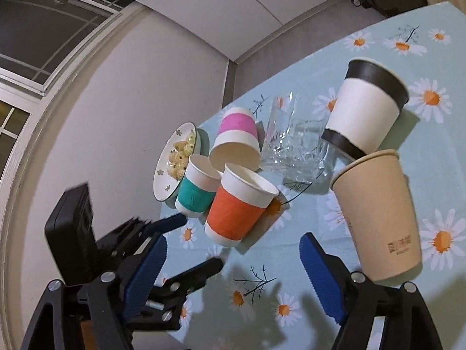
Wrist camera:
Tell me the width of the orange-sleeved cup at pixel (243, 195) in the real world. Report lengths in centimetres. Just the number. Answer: 5.8
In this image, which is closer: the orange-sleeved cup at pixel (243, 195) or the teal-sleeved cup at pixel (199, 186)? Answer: orange-sleeved cup
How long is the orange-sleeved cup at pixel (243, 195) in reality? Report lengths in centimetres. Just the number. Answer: 10.6
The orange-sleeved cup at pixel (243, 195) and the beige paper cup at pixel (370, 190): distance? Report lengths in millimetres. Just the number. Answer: 136
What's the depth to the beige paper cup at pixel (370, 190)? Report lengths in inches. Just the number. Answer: 4.7
